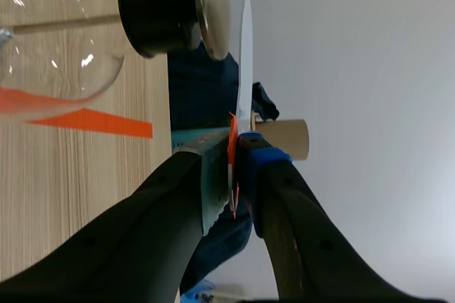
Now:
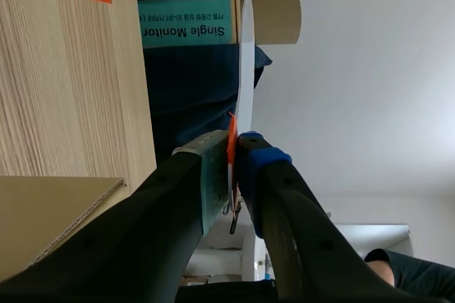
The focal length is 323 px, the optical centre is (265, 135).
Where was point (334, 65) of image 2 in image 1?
[344, 173]
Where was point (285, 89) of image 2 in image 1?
hidden
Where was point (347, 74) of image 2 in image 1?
[358, 181]
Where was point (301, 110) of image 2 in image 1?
hidden
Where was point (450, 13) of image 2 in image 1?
[446, 121]
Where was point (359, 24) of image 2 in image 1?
[363, 135]
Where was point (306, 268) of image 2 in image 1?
on the gripper
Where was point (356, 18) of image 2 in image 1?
[360, 130]
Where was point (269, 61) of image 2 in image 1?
hidden
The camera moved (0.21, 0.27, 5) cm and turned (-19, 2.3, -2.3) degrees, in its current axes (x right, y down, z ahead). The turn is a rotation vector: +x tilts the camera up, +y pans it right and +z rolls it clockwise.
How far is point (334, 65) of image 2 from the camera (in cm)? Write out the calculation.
Match in image 1: (344, 173)
Lens distortion: small
With the camera's turn undone = (344, 173) rotated by (19, -2.3, 2.3) degrees = (332, 68)
Shift in y = 68 - 65 = 3 px, too small to triangulate
Depth ≈ 125.3 cm
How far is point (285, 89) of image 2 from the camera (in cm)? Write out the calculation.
Match in image 1: hidden, so can't triangulate
Depth ≈ 140.7 cm
